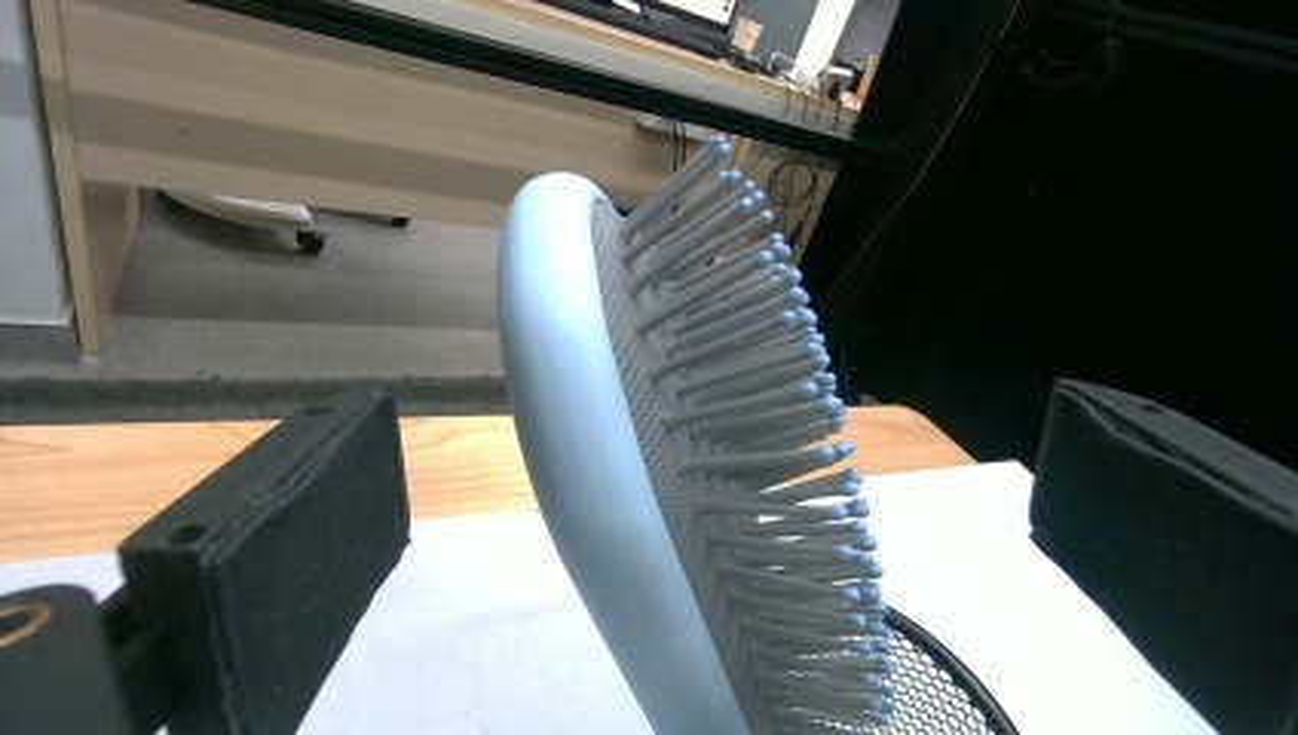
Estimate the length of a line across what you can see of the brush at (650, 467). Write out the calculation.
Physical span ~ 3.5 cm
Opposite edges: (540, 496), (843, 417)
Apparent span = sqrt((843 - 540)**2 + (496 - 417)**2) = 313 px
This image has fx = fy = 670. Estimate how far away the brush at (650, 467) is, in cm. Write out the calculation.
Depth = focal length * physical span / apparent span = 670 * 3.5 / 313 = 7.5 cm
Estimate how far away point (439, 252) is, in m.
1.896
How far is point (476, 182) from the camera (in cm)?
129.0
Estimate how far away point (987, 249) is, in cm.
136.1
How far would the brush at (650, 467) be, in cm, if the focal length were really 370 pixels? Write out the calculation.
Depth = focal length * physical span / apparent span = 370 * 3.5 / 313 = 4.1 cm
